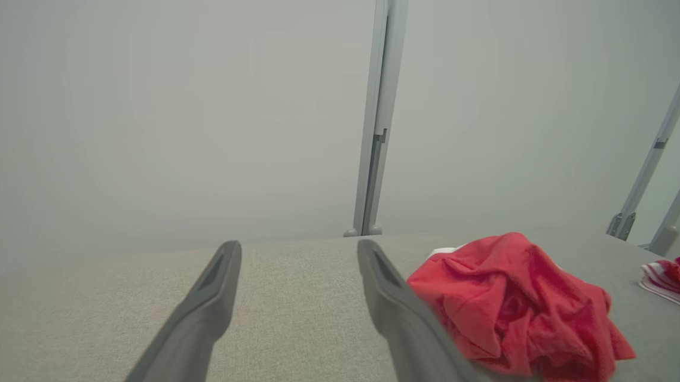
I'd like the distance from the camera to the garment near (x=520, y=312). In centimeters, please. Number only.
20.7
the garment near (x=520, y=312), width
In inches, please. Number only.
3.7
